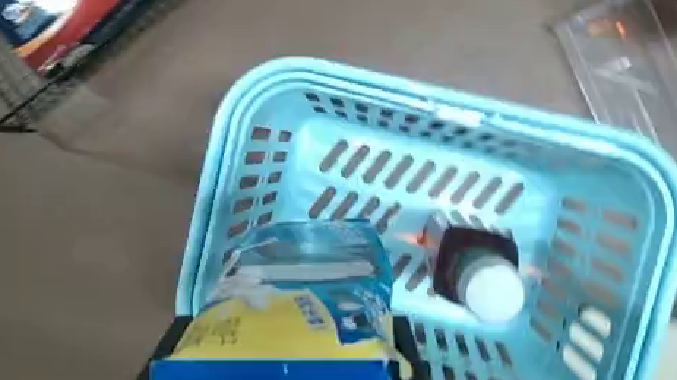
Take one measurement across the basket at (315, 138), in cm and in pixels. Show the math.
Physical span ≈ 32.0 cm
Opposite edges: (199, 189), (671, 307)
Span in the image = sqrt((671 - 199)^2 + (307 - 189)^2) = 487 px
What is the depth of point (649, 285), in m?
0.367
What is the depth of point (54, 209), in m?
0.590
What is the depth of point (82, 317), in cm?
59.2
